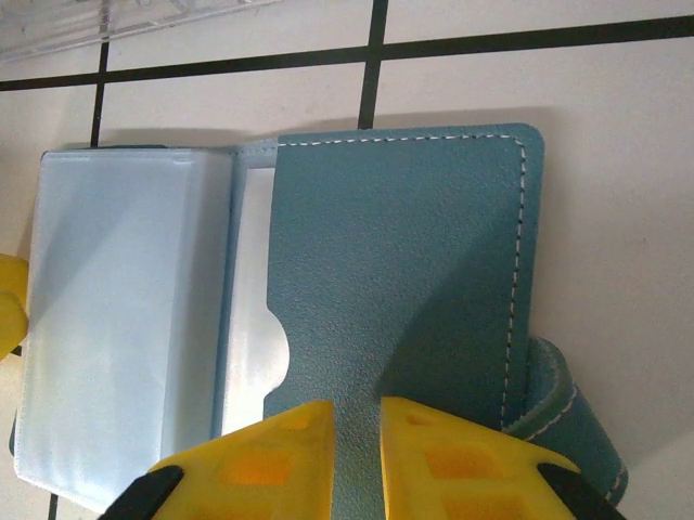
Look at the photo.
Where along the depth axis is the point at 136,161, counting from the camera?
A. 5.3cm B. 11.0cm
B
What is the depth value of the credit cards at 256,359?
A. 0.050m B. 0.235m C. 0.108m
C
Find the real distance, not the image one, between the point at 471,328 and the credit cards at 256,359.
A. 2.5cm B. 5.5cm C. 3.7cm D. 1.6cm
B
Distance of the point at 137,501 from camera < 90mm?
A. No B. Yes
B
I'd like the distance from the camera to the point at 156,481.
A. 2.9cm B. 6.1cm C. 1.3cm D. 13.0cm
B
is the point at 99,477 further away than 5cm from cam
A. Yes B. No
A
